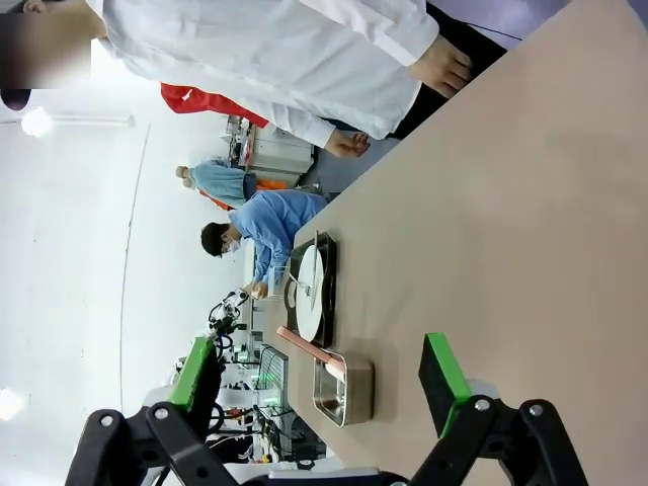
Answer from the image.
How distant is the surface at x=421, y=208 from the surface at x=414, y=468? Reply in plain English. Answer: Just about 37.2 cm.
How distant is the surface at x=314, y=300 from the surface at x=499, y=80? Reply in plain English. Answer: Just about 69.3 cm.
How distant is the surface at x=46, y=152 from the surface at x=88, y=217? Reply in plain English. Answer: Just about 106.9 cm.
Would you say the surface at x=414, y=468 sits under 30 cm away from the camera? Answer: no
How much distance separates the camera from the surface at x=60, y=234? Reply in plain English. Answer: 341.7 cm.
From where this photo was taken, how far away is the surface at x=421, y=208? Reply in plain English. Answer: Roughly 51.5 cm.
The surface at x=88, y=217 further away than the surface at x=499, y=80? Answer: yes
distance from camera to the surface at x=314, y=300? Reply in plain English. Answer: The depth is 93.1 cm.
